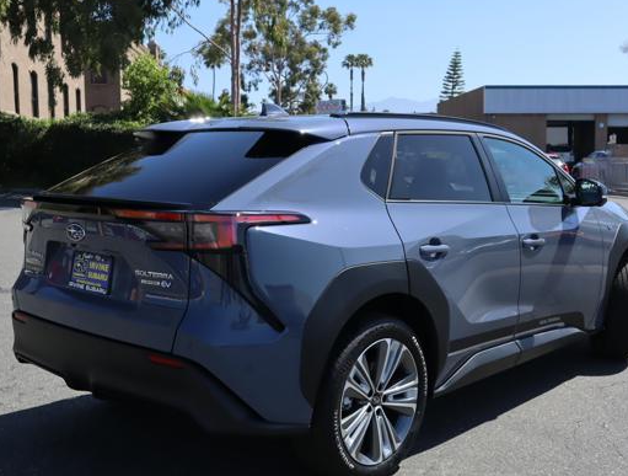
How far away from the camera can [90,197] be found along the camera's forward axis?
11.3ft

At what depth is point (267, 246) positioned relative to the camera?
9.90 feet

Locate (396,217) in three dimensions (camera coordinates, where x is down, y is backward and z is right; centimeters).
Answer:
(-10, -359, 40)

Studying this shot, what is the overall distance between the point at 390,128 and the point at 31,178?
23.3 meters

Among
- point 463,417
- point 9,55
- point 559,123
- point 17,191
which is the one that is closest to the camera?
point 463,417

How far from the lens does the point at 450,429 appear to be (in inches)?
168

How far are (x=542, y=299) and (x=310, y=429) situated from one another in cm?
199

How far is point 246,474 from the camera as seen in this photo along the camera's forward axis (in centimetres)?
366

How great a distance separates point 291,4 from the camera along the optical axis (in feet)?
158

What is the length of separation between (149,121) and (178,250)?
84.0 feet

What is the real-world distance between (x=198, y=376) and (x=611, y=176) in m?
28.0

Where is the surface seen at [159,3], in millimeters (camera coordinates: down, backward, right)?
(-7632, -24086, -5033)

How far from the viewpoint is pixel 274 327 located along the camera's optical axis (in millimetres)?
3020

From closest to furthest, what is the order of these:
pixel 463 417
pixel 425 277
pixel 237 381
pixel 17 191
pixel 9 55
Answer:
pixel 237 381 → pixel 425 277 → pixel 463 417 → pixel 17 191 → pixel 9 55

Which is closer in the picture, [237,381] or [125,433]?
[237,381]

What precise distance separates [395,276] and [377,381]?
518 millimetres

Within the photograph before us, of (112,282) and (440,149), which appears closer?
(112,282)

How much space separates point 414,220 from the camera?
3662 millimetres

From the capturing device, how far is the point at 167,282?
3076 mm

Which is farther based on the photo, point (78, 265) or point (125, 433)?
point (125, 433)

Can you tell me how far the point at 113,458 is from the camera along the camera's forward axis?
3808mm

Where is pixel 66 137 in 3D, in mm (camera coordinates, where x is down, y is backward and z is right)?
(-3321, -24438, -8140)

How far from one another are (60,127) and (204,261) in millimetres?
23307
